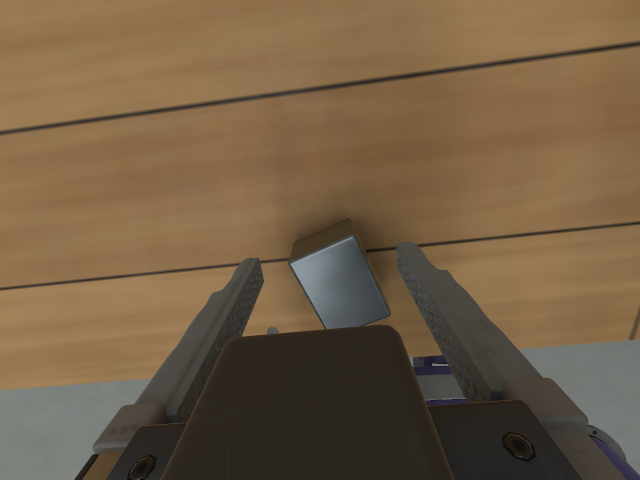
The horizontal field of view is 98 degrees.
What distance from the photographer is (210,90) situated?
0.186m

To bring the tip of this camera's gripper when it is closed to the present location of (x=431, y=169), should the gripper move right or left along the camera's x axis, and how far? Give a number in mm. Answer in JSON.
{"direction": "right", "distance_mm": 75}

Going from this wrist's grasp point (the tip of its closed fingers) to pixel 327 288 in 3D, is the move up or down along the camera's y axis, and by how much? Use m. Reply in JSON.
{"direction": "down", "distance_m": 0.020}

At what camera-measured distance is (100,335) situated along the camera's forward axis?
261mm

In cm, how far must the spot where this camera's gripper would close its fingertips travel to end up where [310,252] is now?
2.0

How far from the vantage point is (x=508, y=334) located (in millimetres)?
252

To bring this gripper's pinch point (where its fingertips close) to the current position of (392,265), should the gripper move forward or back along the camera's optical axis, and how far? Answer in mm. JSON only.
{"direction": "forward", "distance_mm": 61}

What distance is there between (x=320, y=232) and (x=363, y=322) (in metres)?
0.073

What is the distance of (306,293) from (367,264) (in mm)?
47

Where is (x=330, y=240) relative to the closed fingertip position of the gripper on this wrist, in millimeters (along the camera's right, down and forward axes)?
(2, -13, 18)

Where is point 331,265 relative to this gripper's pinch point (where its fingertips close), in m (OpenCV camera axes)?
(0.003, 0.003, 0.018)

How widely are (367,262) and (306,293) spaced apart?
0.047 metres

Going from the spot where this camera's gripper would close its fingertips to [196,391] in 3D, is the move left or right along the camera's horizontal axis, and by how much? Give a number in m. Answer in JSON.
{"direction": "left", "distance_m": 0.043}

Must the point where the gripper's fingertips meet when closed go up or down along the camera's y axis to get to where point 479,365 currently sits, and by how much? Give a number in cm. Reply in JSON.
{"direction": "down", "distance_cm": 2.1}

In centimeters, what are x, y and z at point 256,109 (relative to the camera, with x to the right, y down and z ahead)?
(-4.3, -8.8, 18.9)

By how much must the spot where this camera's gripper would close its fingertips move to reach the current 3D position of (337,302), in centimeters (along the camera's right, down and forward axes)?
(0.7, 3.0, 2.8)

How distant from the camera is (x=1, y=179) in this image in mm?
210

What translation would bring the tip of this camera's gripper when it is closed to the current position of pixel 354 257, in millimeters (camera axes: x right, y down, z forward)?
(18, -2, 15)

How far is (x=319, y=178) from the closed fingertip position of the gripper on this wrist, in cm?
7.0

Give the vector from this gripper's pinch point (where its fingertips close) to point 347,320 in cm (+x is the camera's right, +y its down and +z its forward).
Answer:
(1.5, 4.4, 3.3)
